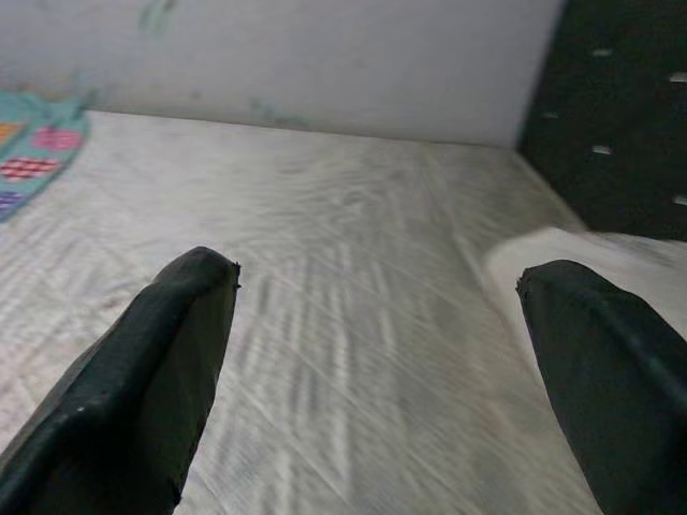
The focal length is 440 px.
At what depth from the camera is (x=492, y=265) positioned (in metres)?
0.773

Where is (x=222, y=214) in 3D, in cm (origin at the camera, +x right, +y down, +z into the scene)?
(-24.7, -8.0, 90.0)

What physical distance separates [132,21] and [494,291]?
1.198 metres

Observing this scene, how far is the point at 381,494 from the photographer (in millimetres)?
466

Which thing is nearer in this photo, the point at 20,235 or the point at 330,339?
the point at 330,339

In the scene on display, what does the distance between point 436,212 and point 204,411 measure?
37.38 inches

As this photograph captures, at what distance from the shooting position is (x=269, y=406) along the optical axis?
21.28 inches

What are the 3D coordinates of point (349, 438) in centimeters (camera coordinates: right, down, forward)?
(0.8, 21.9, 51.6)

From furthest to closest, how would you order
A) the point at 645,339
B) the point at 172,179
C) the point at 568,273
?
the point at 172,179 > the point at 568,273 > the point at 645,339

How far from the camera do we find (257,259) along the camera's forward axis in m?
0.784

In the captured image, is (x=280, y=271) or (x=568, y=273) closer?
(x=568, y=273)

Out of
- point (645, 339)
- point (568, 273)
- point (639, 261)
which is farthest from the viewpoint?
point (639, 261)

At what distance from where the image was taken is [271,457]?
487 millimetres

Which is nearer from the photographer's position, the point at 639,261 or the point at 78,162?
the point at 639,261

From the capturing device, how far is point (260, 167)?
3.593 ft

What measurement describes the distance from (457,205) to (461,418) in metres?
0.589

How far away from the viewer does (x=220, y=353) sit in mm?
94

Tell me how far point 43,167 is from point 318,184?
0.618 metres

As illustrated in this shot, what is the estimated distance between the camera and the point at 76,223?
823 mm

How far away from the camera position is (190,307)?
7.3 centimetres

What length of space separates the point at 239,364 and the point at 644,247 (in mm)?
615

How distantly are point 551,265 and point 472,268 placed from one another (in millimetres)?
763

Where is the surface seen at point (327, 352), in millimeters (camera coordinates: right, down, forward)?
(-21, 141, 622)
